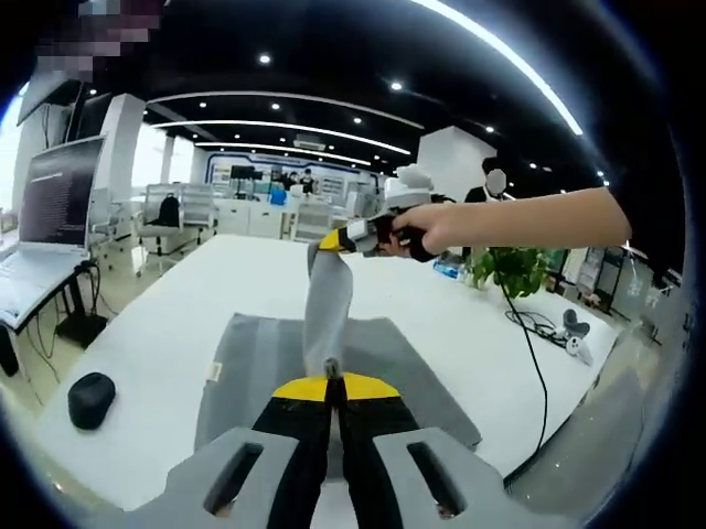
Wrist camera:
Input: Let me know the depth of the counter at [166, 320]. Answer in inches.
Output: about 13.8 in
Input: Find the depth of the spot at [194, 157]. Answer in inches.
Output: about 199.9 in
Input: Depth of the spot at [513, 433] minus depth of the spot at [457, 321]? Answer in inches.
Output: about -15.2 in
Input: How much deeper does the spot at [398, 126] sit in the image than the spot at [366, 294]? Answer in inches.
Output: about 137.0 in
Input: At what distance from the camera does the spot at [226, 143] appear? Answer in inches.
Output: about 199.1 in
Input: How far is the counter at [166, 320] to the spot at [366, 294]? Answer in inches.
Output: about 21.0 in
